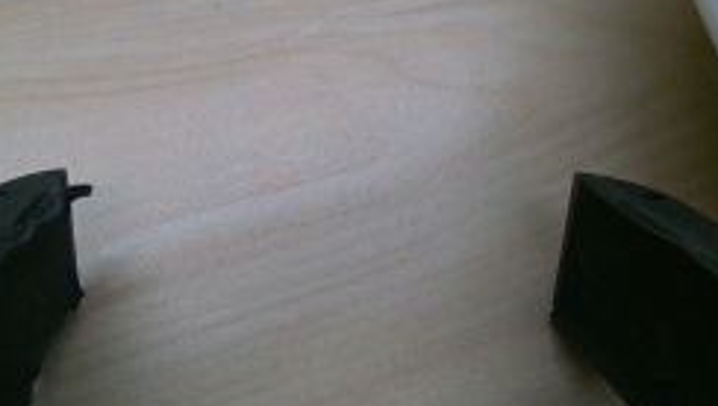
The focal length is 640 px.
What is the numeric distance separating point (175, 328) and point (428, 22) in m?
0.08

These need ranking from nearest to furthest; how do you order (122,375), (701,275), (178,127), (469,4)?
1. (701,275)
2. (122,375)
3. (178,127)
4. (469,4)

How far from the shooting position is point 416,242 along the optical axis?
0.365 ft

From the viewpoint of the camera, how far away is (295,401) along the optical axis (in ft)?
0.32

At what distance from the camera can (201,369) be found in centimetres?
9.7

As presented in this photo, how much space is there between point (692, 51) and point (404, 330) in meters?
0.09

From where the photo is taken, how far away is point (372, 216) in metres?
0.11

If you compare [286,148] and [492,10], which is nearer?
[286,148]

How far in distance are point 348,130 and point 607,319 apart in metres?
0.06

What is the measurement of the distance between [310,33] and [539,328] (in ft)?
0.23

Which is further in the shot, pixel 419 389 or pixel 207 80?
pixel 207 80

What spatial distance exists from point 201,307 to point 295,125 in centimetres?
3.8

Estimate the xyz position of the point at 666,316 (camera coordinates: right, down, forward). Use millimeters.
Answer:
(34, 12, 77)

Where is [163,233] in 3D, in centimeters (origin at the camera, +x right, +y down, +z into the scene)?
(-3.3, 0.5, 10.6)

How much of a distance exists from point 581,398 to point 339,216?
46 millimetres

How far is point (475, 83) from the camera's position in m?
0.13

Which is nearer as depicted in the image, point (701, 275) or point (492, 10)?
point (701, 275)

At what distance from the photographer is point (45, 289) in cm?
7.8

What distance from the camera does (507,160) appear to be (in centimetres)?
12.1

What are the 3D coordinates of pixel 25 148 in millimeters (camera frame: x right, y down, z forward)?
(-61, -10, 109)

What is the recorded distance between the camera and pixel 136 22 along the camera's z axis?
125mm

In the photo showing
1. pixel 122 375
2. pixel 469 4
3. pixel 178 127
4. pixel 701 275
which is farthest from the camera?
pixel 469 4

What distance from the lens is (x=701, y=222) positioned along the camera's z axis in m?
0.08
